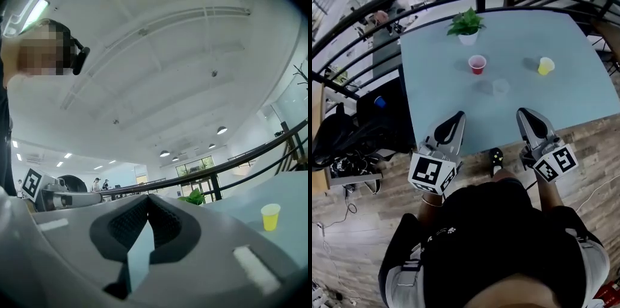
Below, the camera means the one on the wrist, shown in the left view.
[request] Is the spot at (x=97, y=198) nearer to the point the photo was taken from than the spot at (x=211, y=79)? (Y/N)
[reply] Y.
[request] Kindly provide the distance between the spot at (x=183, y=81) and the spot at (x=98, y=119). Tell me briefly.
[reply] Straight line: 10.9 ft.
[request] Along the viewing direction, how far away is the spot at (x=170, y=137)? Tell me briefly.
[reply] 19.5 ft.
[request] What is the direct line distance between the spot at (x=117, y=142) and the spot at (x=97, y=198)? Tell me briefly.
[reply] That's roughly 14.1 ft.
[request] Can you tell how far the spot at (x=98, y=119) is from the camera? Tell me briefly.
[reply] Its depth is about 9.9 ft.
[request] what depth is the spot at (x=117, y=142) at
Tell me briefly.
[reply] I'd estimate 13.4 ft.
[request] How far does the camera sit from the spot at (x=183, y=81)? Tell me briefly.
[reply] The depth is 8.2 ft.
